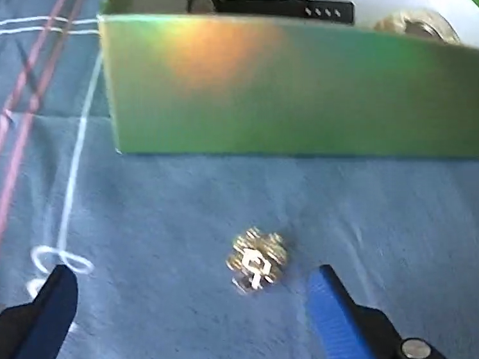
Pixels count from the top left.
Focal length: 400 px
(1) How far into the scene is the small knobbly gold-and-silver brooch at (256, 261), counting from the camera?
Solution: Depth: 0.141 m.
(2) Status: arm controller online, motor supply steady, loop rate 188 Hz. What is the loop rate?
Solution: The loop rate is 188 Hz.
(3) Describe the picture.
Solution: A small, knobbly gold-coloured ornament lies on blue cloth in front of a shiny green box, with gripper fingers at the bottom edge.
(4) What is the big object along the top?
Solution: An open green box
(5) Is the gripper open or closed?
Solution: Open
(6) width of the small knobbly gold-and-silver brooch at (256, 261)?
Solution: About 0.023 m, judging by the image.
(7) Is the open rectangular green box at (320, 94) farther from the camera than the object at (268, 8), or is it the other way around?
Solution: My answer is the object at (268, 8).
